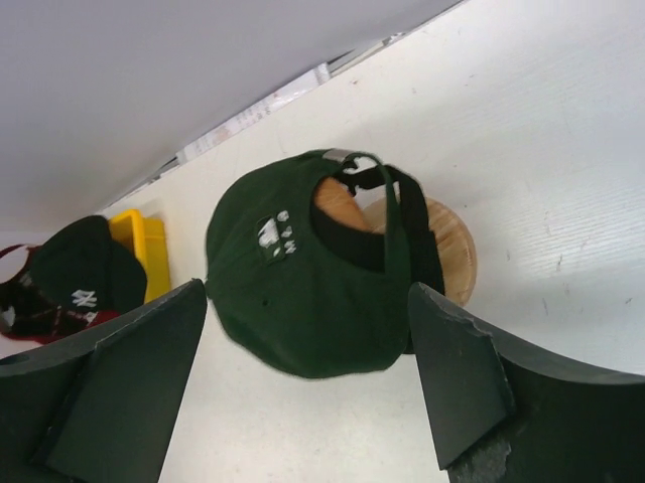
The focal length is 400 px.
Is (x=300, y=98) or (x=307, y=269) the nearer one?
(x=307, y=269)

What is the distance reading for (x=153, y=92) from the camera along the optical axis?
20.79 inches

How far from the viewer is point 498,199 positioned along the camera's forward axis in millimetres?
397

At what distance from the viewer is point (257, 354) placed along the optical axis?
28.4cm

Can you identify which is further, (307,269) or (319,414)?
(319,414)

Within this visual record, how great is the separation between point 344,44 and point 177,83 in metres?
0.224

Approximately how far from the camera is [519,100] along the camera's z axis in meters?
0.389

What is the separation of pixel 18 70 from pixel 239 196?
367 millimetres

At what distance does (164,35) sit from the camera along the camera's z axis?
0.437m

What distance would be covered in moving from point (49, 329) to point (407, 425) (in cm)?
73.6

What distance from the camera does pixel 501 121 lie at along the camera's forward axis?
0.397m

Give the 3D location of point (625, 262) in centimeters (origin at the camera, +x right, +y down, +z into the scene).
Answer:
(26.2, 1.3, 33.8)

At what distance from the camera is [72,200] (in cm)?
79.5

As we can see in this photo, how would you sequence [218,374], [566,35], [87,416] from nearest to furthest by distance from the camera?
1. [87,416]
2. [566,35]
3. [218,374]

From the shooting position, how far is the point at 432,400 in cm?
11.9

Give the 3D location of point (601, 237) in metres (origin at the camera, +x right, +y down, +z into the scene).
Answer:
(0.248, -0.008, 0.348)

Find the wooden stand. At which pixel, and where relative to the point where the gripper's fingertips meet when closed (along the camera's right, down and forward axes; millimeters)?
[450,242], offset (136, -22, 249)

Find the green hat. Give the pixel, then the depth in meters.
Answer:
(302, 292), 0.239 meters

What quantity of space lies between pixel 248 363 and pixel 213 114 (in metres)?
0.385
